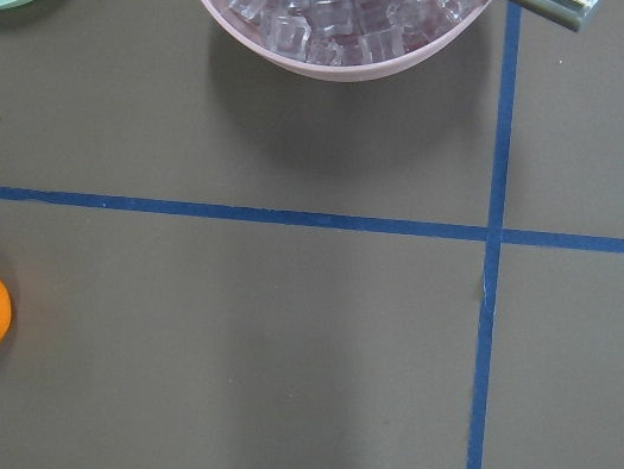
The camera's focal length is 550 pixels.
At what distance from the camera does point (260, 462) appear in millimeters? 398
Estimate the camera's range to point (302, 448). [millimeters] 395
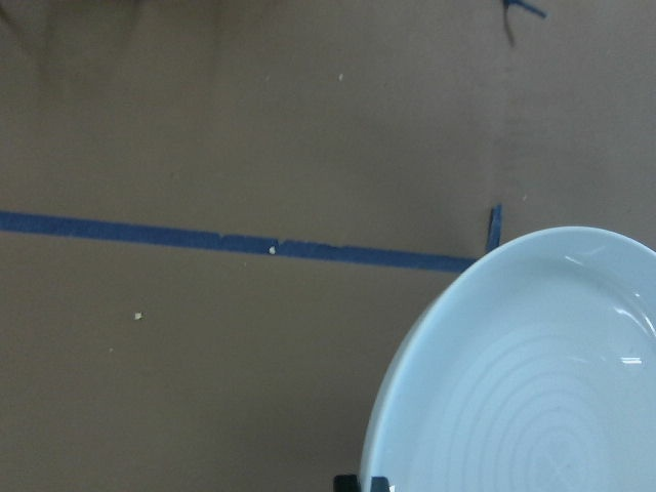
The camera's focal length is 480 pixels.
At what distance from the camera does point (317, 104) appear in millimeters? 280
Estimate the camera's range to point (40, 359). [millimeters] 237
